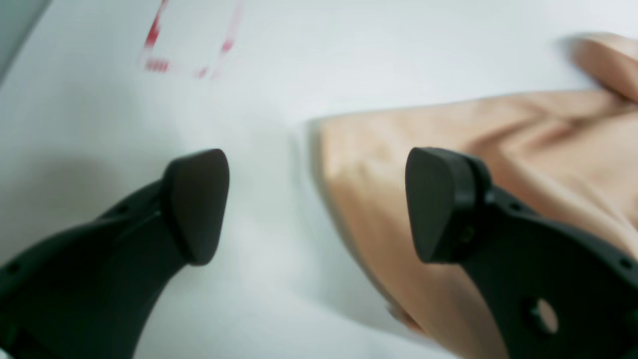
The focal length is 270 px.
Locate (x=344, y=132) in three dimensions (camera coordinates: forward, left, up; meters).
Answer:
(0.263, -0.020, 0.048)

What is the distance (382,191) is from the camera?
0.238 meters

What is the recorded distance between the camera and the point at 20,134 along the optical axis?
266 millimetres

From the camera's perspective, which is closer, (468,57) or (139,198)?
(139,198)

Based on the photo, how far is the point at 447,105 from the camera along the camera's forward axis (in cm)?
27.2

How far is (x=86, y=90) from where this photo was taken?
28.6 cm

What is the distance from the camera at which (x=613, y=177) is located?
23.8 centimetres

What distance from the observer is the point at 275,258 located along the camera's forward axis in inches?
8.66

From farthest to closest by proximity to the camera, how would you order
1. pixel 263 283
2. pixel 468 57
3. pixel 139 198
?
1. pixel 468 57
2. pixel 263 283
3. pixel 139 198

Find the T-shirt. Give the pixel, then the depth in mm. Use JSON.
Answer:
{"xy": [523, 130], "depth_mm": 256}

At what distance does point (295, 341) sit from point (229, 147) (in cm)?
17.6

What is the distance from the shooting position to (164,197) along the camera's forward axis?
74mm

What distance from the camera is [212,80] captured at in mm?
289

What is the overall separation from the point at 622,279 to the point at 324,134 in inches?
9.11

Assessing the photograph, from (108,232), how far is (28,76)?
38.7 centimetres

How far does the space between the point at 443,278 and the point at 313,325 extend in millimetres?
104

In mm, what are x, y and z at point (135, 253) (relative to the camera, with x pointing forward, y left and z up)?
(66, 47, -18)

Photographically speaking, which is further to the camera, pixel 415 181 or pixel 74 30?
pixel 74 30
